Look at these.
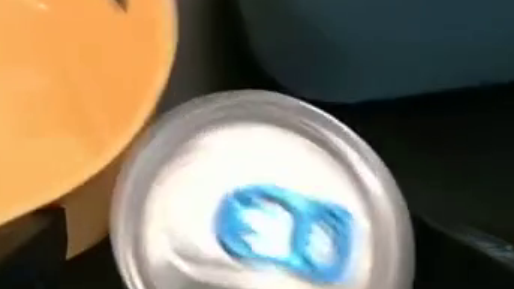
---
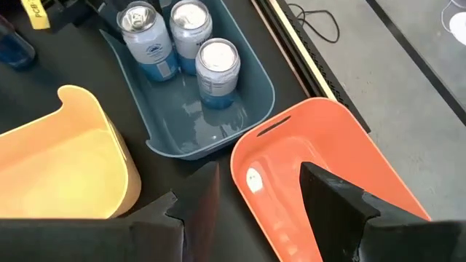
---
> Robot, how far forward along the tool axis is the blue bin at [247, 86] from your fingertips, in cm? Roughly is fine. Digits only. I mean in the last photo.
30
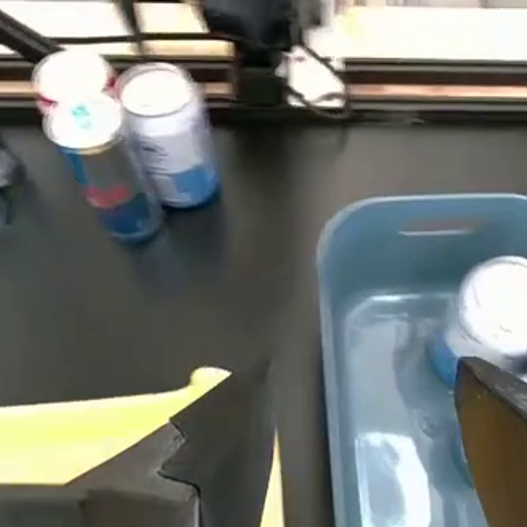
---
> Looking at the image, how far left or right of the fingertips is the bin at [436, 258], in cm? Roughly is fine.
right: 9
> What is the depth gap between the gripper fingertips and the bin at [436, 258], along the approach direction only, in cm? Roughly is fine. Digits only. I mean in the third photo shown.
32
